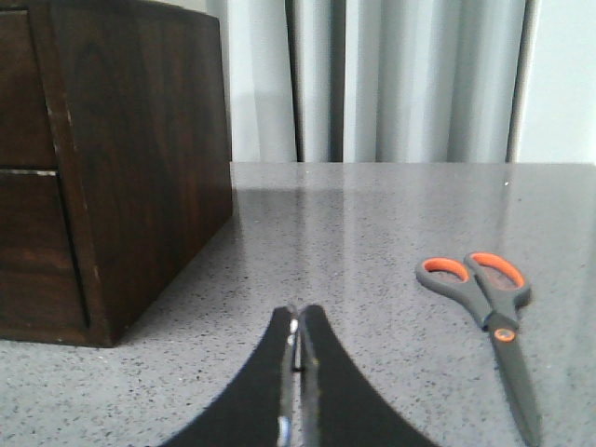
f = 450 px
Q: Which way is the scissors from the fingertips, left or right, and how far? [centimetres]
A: 12.2 cm right
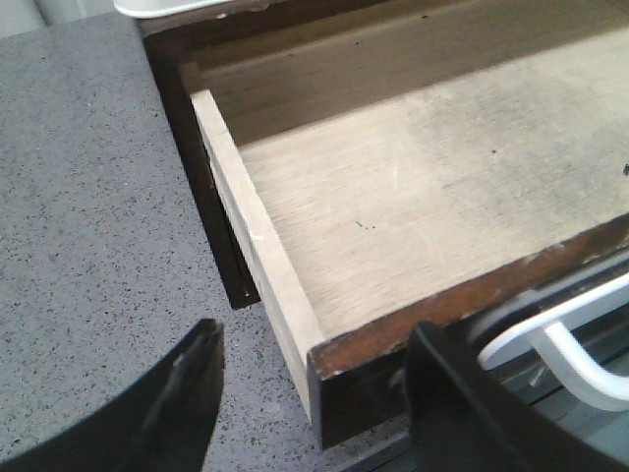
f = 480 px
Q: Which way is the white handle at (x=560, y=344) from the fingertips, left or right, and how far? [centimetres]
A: 7.8 cm right
